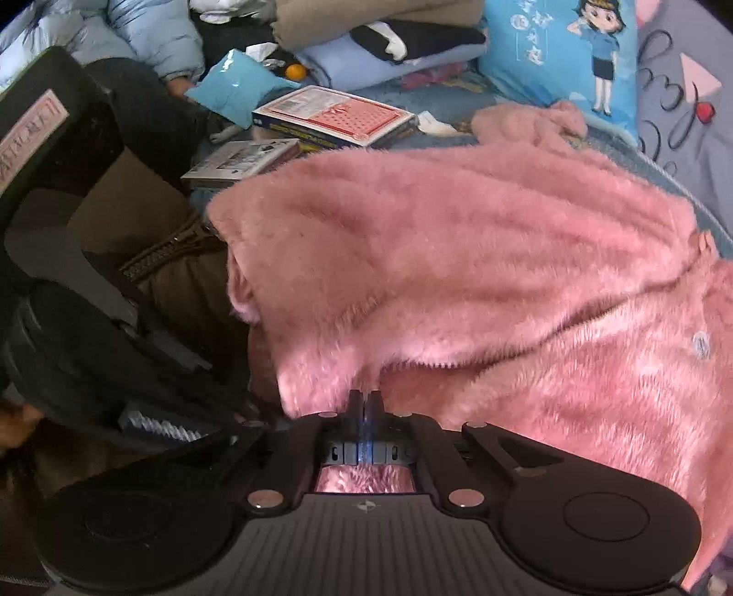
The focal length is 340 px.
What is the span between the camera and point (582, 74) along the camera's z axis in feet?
1.231

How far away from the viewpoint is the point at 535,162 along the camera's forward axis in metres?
0.286

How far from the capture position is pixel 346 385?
6.55 inches

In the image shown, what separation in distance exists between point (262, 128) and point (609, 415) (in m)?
0.461

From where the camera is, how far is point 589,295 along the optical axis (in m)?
0.203

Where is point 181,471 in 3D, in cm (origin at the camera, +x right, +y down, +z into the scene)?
(-3.8, 3.1, 5.8)

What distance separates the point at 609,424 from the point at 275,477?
0.190 metres

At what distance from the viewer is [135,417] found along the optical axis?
0.071 metres

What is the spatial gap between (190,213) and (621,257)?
337mm

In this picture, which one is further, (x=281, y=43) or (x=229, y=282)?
(x=281, y=43)

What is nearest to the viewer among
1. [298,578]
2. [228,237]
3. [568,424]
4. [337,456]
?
[298,578]

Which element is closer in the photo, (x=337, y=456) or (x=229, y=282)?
(x=337, y=456)

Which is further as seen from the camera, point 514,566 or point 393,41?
point 393,41

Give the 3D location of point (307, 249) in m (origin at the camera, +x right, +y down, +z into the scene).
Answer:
(-0.032, -0.039, 0.184)

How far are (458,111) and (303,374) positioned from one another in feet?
1.619

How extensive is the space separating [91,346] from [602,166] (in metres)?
0.442

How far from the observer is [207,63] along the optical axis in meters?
0.450

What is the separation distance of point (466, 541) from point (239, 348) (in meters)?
0.173

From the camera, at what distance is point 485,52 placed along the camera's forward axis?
0.440m

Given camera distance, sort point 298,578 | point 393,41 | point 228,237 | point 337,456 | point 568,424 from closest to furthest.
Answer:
point 298,578
point 337,456
point 568,424
point 228,237
point 393,41

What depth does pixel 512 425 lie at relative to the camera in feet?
0.525

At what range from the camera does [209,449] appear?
0.071 metres

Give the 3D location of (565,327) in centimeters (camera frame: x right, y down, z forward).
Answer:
(12.9, 0.4, 19.6)
